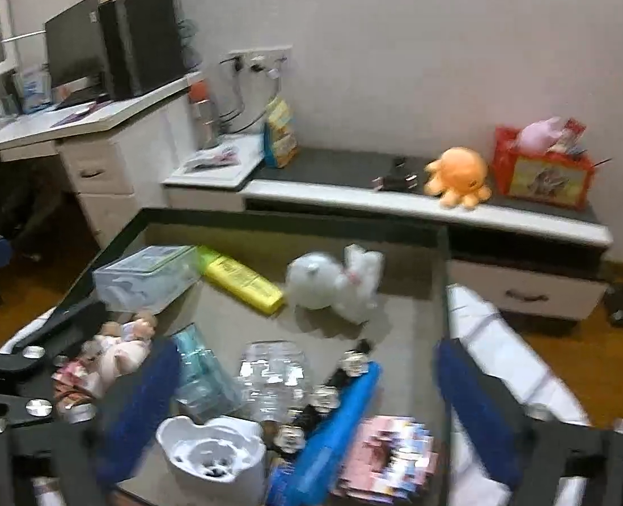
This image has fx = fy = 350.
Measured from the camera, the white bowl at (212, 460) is 14 centimetres away.
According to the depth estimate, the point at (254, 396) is 20 centimetres from the camera.
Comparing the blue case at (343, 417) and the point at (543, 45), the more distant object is the point at (543, 45).
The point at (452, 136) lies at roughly 110 centimetres from the camera.
